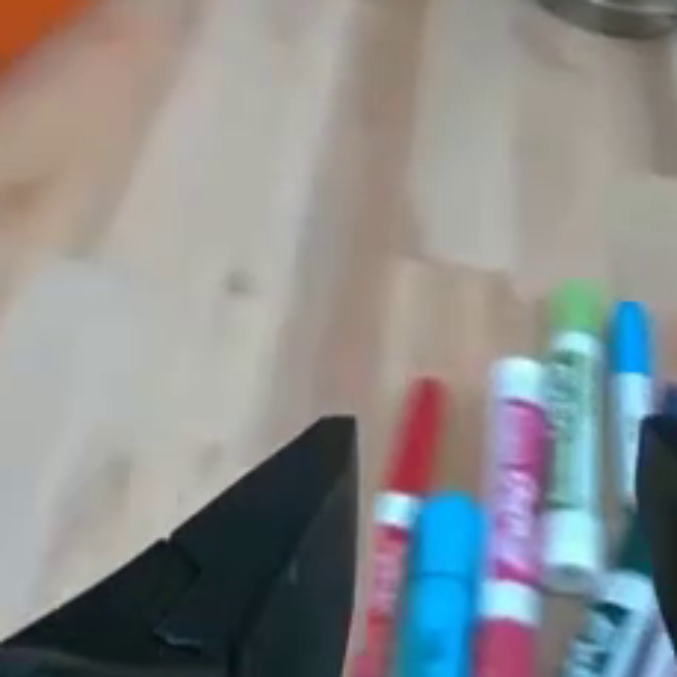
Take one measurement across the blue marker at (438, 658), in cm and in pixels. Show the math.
Actual size ≈ 1.9 cm
Endpoints: (396, 654), (469, 661)
Size in pixels = √((469 − 396)² + (661 − 654)²) = 73 px
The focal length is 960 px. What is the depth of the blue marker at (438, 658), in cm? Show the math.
Distance = focal length × actual size / size in pixels = 960 × 1.9 / 73 = 25.0 cm
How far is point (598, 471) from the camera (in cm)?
29.9
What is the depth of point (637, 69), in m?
0.49
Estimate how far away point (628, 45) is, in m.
0.51
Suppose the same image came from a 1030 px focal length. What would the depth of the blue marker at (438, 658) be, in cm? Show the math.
Distance = focal length × actual size / size in pixels = 1030 × 1.9 / 73 = 26.8 cm
